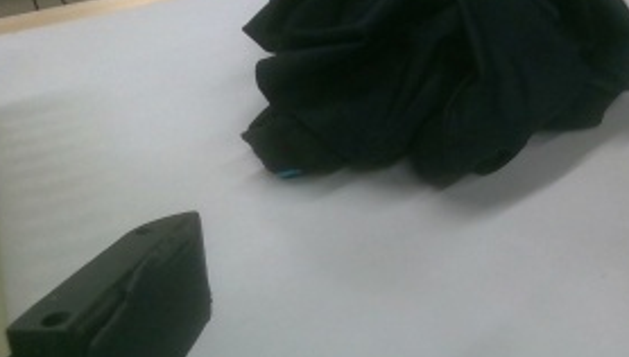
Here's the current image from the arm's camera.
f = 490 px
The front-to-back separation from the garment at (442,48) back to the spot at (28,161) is 47 mm.
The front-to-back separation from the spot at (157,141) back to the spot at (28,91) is 47 mm.
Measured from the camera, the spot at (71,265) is 194 mm away.
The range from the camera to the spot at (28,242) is 207 mm.
